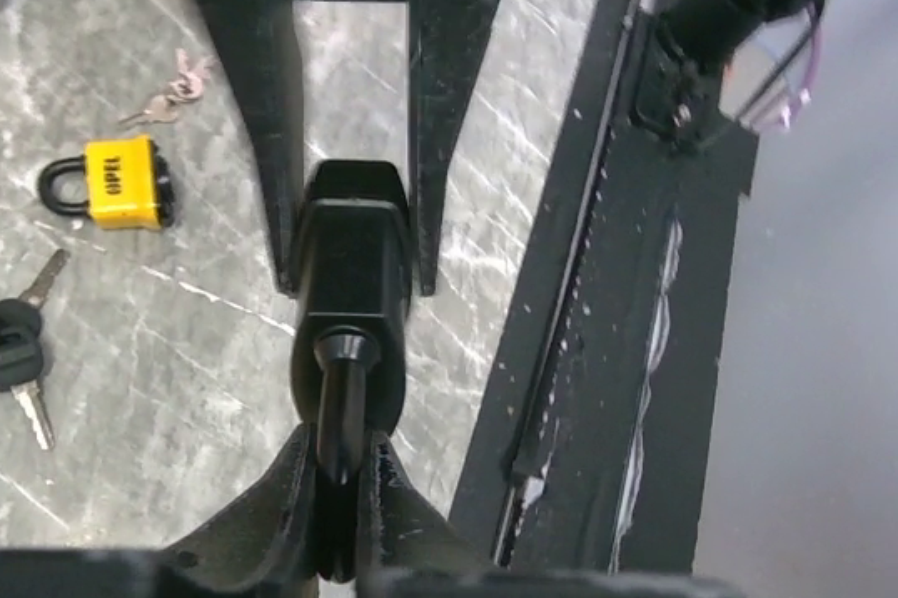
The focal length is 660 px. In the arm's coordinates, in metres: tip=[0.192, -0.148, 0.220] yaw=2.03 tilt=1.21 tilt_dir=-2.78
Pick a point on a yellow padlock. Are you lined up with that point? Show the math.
Yellow padlock: pixel (127, 171)
Where the gripper would land if lowered vertically: (349, 444)
Error right in the image ≈ -0.090 m
Error up in the image ≈ 0.176 m
Image right, in the arm's axes = (cos(yaw), sin(yaw)) = (cos(2.03), sin(2.03)) = (-0.443, 0.896)
Image up, in the arm's axes = (-sin(yaw), cos(yaw)) = (-0.896, -0.443)
Move = error right · image right + error up · image up = -0.090 · (-0.443, 0.896) + 0.176 · (-0.896, -0.443) = (-0.118, -0.159) m
Target = tip + move = (0.192, -0.148) + (-0.118, -0.159) = (0.074, -0.307) m
Length of the move = √((-0.118)² + (-0.159)²) = 0.198 m
Lined up (within 0.02 m)? 0.198 ≥ 0.02, so no
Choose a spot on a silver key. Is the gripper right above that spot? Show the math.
Silver key: pixel (30, 396)
Where the gripper would land if lowered vertically: (349, 444)
Error right in the image ≈ -0.125 m
Error up in the image ≈ 0.056 m
Image right, in the arm's axes = (cos(yaw), sin(yaw)) = (cos(2.03), sin(2.03)) = (-0.443, 0.896)
Image up, in the arm's axes = (-sin(yaw), cos(yaw)) = (-0.896, -0.443)
Move = error right · image right + error up · image up = -0.125 · (-0.443, 0.896) + 0.056 · (-0.896, -0.443) = (0.005, -0.137) m
Target = tip + move = (0.192, -0.148) + (0.005, -0.137) = (0.197, -0.285) m
Length of the move = √(0.005² + (-0.137)²) = 0.137 m
Lined up (within 0.02 m)? 0.137 ≥ 0.02, so no
